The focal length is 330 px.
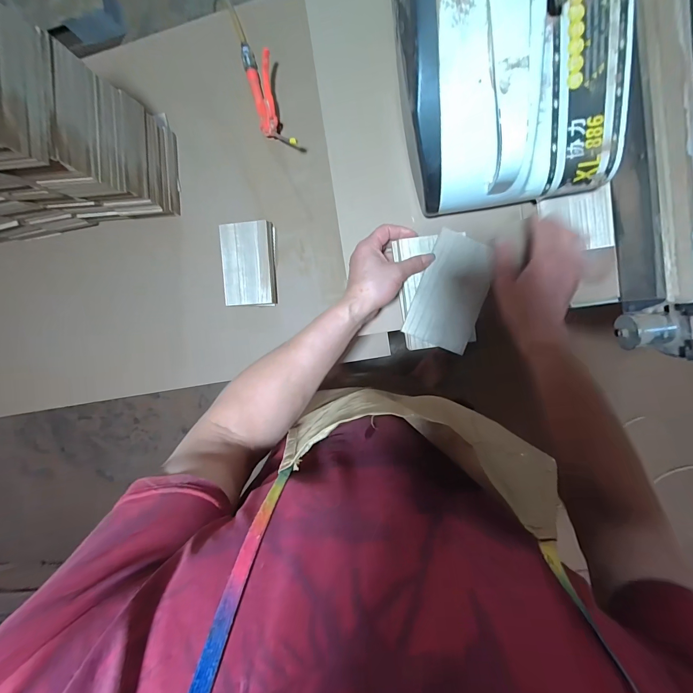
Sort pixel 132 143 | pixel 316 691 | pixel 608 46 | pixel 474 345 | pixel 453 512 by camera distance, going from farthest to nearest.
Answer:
pixel 474 345 → pixel 132 143 → pixel 608 46 → pixel 453 512 → pixel 316 691

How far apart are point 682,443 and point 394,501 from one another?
1.776 metres

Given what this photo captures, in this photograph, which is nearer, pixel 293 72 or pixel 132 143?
pixel 132 143

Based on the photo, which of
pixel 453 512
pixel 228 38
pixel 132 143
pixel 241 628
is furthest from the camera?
pixel 228 38

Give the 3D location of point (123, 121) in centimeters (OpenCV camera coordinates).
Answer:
(-37.2, -37.5, 55.7)

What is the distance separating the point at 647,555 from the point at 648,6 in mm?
595

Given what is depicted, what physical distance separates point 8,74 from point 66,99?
0.243 feet

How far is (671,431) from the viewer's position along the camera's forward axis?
138.4 centimetres

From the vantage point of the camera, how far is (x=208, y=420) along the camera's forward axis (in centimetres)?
35.7

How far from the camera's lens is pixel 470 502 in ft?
0.802

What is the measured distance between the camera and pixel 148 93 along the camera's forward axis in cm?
68.3

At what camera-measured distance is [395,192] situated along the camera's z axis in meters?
0.522

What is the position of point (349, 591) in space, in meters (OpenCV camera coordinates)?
(0.001, 0.119, 0.162)

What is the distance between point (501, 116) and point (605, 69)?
0.146 meters

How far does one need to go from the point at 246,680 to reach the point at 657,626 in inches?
11.64

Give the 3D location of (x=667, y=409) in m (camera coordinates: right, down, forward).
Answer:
(1.327, 0.260, 1.382)

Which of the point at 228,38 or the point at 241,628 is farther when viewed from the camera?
the point at 228,38

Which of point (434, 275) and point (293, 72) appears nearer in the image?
point (434, 275)

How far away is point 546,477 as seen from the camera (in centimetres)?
27.3

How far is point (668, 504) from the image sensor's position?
1.386 meters

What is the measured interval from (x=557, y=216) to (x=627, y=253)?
0.339 ft

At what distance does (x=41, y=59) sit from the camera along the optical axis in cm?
43.2

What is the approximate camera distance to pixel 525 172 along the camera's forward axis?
1.321ft
